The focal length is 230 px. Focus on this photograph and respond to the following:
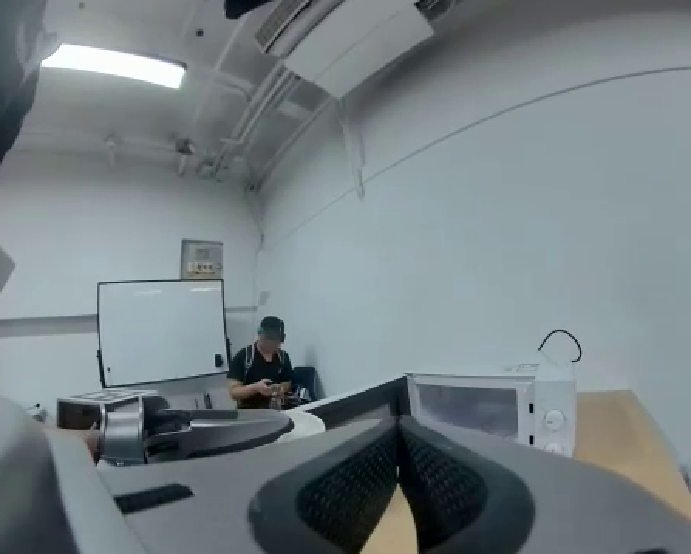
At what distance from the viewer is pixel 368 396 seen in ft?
1.607

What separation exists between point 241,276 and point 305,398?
1537 millimetres

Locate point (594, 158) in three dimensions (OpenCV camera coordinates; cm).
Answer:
(93.3, -51.3, 54.6)

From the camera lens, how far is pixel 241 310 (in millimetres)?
2537

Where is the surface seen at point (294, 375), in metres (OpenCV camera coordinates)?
(-0.448, 0.803, 1.876)

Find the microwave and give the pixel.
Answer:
[489, 406]

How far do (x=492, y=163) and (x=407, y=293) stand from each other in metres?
0.780

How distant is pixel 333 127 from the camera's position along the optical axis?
1.876m

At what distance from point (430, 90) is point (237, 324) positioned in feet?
8.717

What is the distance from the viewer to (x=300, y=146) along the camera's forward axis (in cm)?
225.9

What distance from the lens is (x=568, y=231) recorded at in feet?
2.086

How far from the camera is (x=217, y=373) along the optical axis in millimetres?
1935

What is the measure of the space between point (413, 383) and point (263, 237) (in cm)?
256.1

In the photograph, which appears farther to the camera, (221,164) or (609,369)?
(221,164)

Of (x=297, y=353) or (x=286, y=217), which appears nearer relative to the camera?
(x=297, y=353)

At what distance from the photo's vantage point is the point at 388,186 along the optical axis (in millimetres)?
1363

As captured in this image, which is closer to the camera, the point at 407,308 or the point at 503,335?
the point at 503,335

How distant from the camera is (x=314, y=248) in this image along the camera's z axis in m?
1.919
